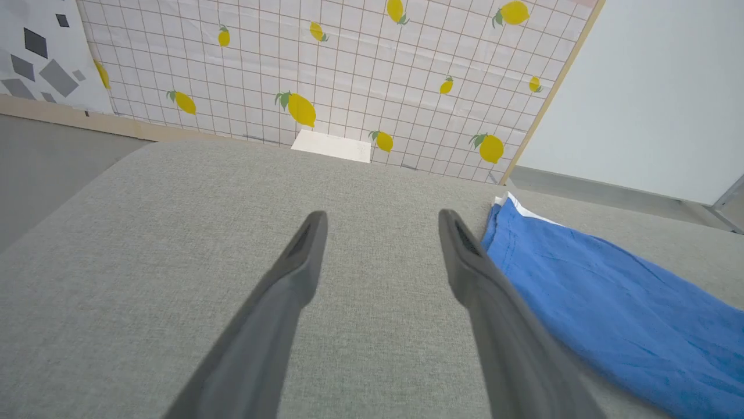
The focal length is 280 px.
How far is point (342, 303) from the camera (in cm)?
20.0
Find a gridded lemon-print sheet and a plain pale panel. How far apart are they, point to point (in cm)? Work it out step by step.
Gridded lemon-print sheet: at (349, 70), depth: about 74.2 cm
Plain pale panel: at (657, 99), depth: about 93.5 cm
Difference across the image: about 105.3 cm
Depth difference = 93.5 - 74.2 = 19.3 cm
Total distance = sqrt(difference across the image^2 + depth difference^2) = sqrt(105.3^2 + 19.3^2) = 107.1 cm
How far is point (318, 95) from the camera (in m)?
0.79
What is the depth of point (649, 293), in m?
0.23
